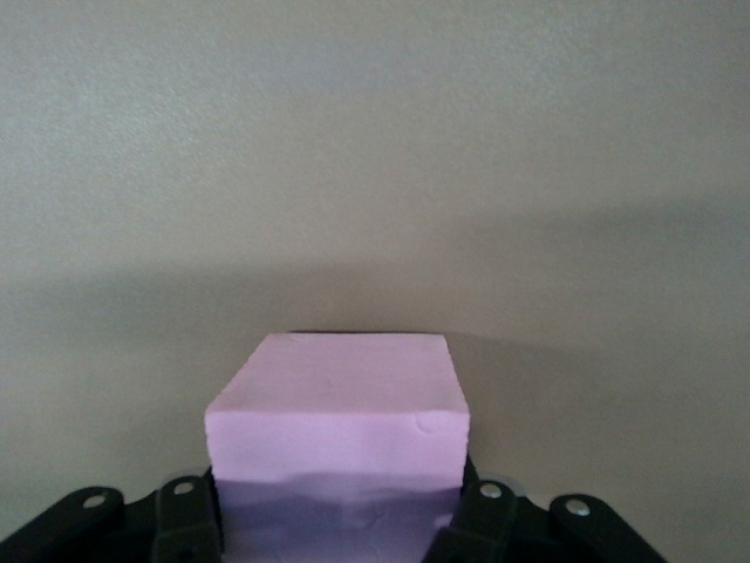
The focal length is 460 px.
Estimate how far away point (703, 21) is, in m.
0.138
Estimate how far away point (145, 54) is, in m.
0.149
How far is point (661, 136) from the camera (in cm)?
14.6
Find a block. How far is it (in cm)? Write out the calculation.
Position in the image: (336, 433)
Edges: (209, 448), (465, 448)
Apparent size = 465 - 209 = 256 px
Actual size ≈ 6.1 cm
Distance from the camera = focal length × actual size / apparent size = 460 × 6.1 / 256 = 11.0 cm
